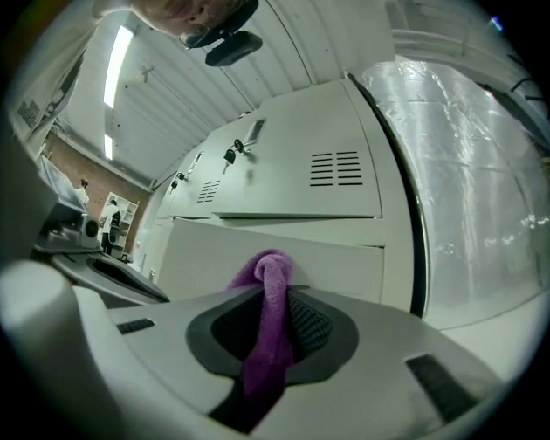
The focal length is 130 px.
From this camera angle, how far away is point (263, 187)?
20.0 centimetres

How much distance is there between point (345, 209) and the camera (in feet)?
0.455

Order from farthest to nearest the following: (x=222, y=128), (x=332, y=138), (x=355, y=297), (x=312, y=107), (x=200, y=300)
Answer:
1. (x=222, y=128)
2. (x=312, y=107)
3. (x=332, y=138)
4. (x=355, y=297)
5. (x=200, y=300)

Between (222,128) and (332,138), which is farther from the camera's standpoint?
(222,128)

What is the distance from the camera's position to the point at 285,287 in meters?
0.099

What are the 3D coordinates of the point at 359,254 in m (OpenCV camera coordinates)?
(0.081, 0.033, 0.113)

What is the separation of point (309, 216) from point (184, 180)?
455 mm

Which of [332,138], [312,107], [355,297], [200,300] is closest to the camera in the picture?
[200,300]

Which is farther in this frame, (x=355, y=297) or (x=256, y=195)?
(x=256, y=195)

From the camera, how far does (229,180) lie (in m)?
0.244

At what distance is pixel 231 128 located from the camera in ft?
1.366

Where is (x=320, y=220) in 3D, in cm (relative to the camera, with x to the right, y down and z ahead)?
(5.4, 0.1, 15.0)

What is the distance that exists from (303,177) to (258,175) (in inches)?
3.03

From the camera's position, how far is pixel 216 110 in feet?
4.228

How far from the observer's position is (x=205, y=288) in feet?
0.400

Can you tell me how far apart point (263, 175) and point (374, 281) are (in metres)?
0.205

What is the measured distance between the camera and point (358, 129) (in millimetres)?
167

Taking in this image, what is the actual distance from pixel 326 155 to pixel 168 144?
2.925m

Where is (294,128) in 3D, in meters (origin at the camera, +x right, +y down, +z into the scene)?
(0.038, -0.178, 0.226)

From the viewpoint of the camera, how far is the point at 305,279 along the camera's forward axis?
0.372 ft

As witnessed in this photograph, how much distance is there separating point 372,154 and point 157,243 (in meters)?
0.633

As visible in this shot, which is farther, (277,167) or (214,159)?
(214,159)

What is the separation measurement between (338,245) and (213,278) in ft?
0.430
